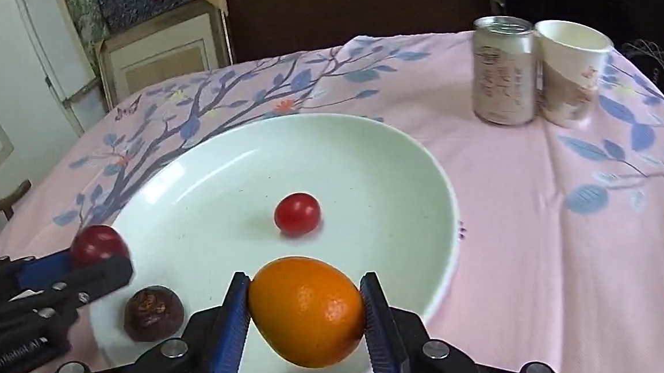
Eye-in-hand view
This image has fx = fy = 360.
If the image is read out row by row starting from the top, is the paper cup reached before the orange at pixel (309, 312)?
yes

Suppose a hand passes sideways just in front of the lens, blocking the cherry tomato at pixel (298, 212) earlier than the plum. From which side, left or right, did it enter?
right

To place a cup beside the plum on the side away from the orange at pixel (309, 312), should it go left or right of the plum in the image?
left

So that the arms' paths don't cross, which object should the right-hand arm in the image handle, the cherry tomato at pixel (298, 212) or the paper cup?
the paper cup

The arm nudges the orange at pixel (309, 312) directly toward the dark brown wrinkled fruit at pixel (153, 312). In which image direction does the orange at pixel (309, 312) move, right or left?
left

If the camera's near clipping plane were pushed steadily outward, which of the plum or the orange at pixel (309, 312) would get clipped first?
the orange

